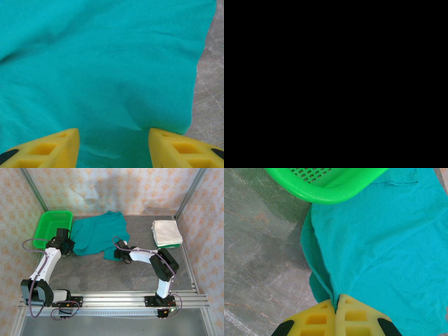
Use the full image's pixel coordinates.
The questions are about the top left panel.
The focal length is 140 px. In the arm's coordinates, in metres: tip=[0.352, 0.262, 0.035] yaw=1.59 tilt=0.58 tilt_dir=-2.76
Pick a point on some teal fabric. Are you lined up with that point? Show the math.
Teal fabric: at (105, 63)
Going straight down, the gripper lands at: (117, 129)
Offset right in the picture ≈ -0.009 m
Offset up in the picture ≈ 0.052 m
Picture right, in the arm's axes = (cos(yaw), sin(yaw)) = (cos(1.59), sin(1.59)) = (-0.019, 1.000)
Picture up, in the arm's axes = (-sin(yaw), cos(yaw)) = (-1.000, -0.019)
Move = offset right * picture right + offset up * picture up = -0.009 * (-0.019, 1.000) + 0.052 * (-1.000, -0.019) = (-0.052, -0.010) m
New position = tip + move = (0.352, 0.262) + (-0.052, -0.010) = (0.300, 0.252) m
Distance to move = sqrt((-0.052)^2 + (-0.010)^2) = 0.053 m
Lined up (within 0.02 m)? 0.053 >= 0.02, so no
